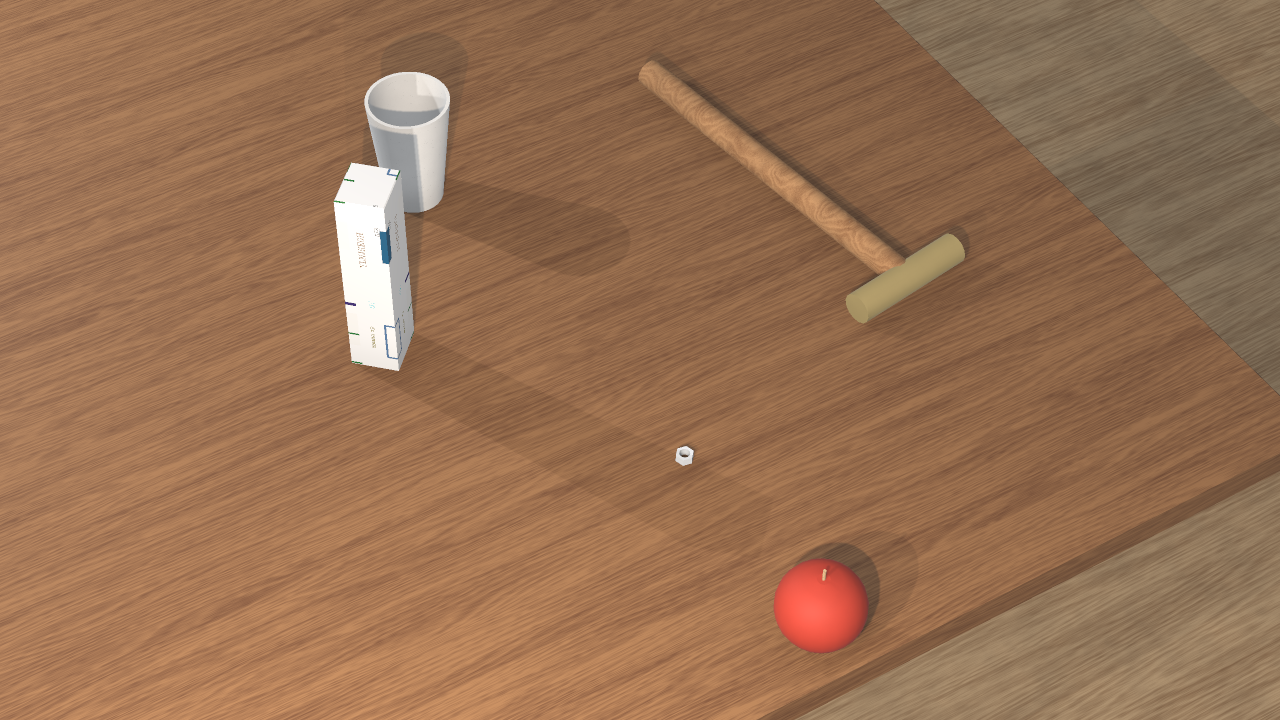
Say the depth of the nut at [684, 452].
Answer: 1.94 m
Assess if the cup at [411, 133] is at a larger distance from the camera than the point at [901, 678].
Answer: no
Find the depth of the box at [374, 265].
Answer: 1.91 m
